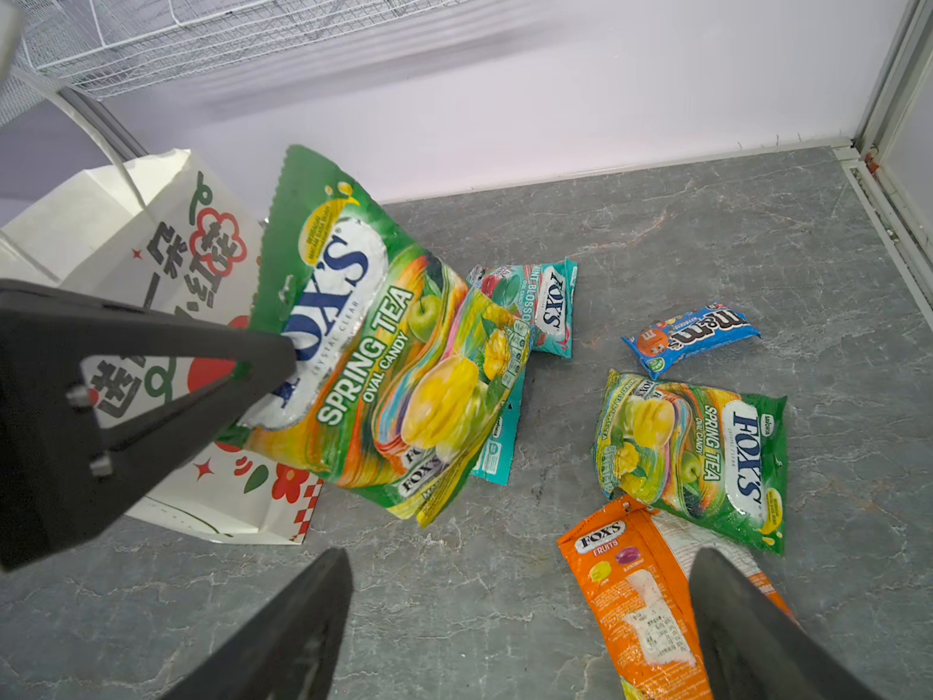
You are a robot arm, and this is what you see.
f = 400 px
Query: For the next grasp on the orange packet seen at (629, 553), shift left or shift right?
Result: Right.
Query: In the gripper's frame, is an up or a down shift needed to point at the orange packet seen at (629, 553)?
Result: Down.
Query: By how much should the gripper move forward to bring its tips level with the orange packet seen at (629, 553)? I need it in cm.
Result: 13.7 centimeters.
